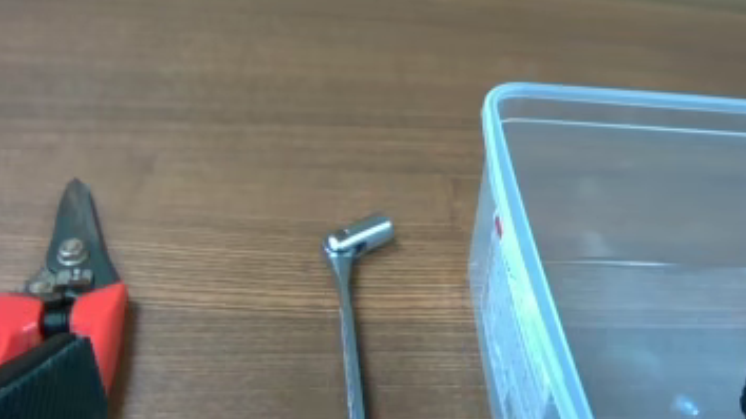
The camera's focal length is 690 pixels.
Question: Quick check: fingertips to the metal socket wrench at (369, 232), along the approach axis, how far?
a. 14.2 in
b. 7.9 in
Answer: b

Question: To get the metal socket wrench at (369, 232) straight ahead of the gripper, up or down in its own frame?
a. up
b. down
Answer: b

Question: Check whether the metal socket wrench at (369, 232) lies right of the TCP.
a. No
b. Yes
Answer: a

